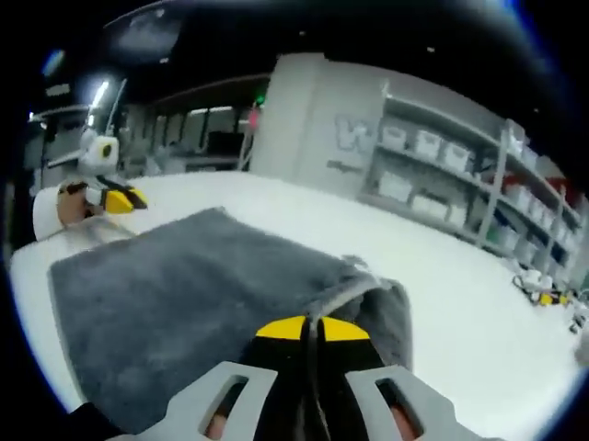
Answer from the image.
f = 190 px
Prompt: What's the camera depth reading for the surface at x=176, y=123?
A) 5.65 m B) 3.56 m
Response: B) 3.56 m

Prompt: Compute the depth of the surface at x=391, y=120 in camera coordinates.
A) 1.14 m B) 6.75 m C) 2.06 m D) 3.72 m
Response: C) 2.06 m

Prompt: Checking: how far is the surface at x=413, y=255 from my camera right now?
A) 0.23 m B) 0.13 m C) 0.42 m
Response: C) 0.42 m

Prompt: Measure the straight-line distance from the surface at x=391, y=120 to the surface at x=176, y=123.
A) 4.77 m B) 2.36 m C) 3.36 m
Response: A) 4.77 m

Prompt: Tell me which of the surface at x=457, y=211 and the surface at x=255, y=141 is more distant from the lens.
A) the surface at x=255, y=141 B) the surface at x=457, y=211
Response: A) the surface at x=255, y=141

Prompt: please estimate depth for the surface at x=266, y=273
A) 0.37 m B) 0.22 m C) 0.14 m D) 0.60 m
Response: B) 0.22 m

